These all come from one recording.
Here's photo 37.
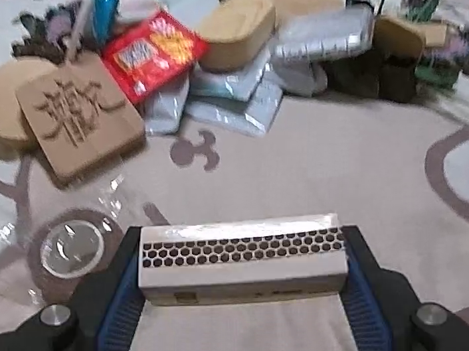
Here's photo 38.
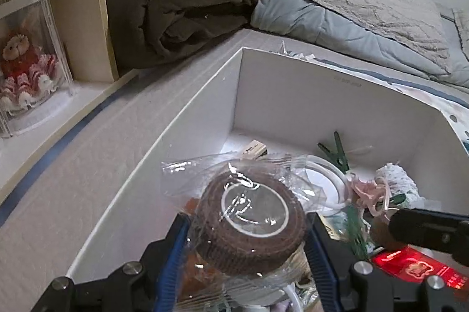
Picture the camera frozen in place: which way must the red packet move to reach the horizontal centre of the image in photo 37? Right
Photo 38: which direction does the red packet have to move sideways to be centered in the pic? Left
